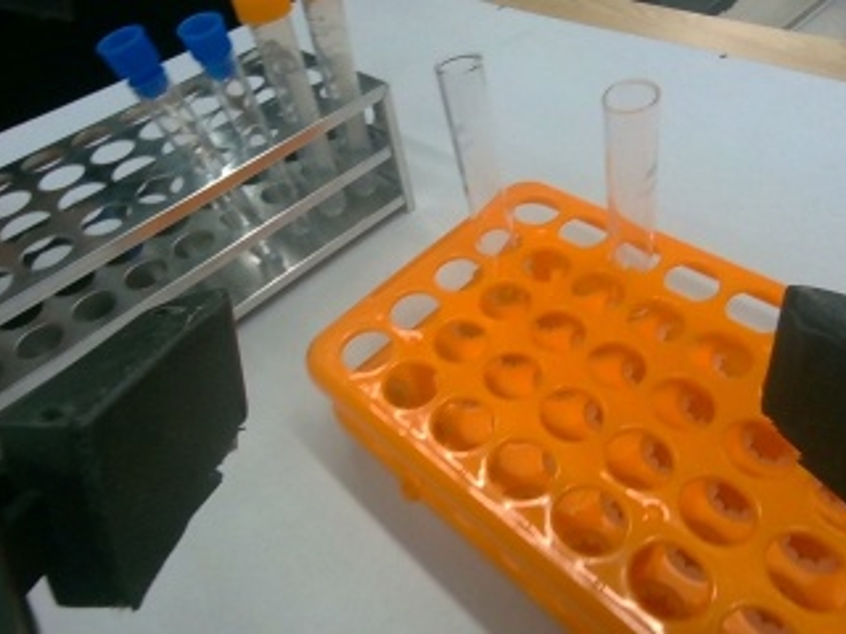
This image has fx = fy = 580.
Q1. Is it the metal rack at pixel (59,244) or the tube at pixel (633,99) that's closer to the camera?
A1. The tube.

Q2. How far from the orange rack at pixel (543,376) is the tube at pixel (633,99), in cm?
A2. 8.3cm.

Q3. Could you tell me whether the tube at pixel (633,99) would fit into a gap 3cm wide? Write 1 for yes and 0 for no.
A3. 1

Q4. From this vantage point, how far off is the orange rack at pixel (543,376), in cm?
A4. 17.6cm.

